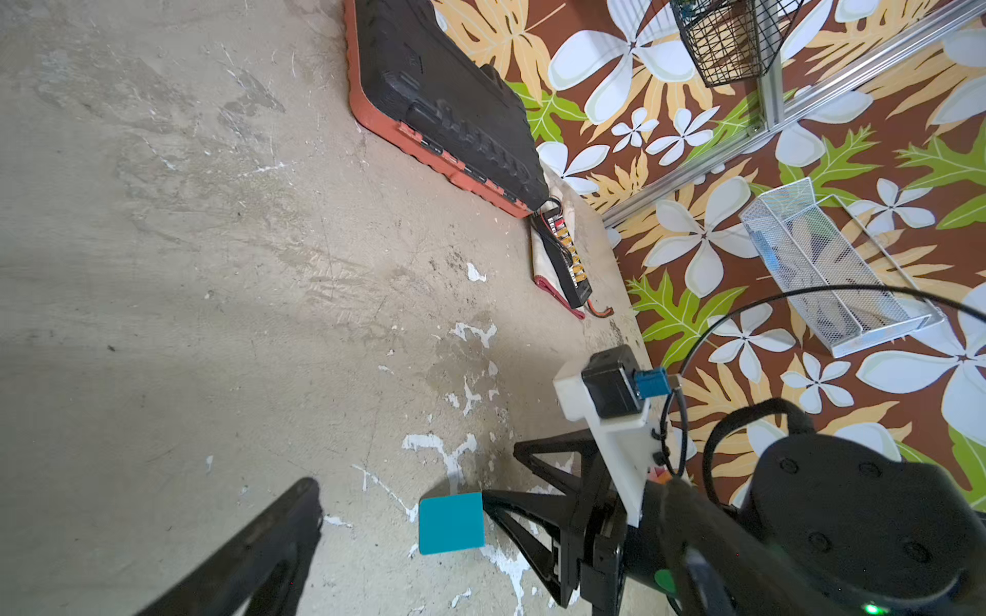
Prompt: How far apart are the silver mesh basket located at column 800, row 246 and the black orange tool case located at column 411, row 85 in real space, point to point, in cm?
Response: 67.6 centimeters.

